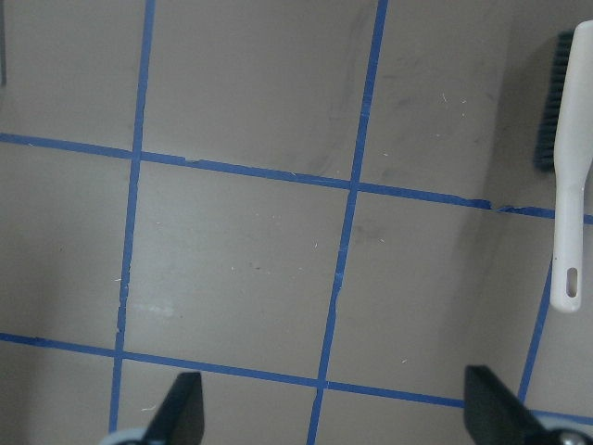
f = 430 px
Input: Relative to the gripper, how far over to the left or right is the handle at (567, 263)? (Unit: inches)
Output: 9.4 in to the right
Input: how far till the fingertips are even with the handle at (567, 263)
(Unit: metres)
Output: ~0.244 m
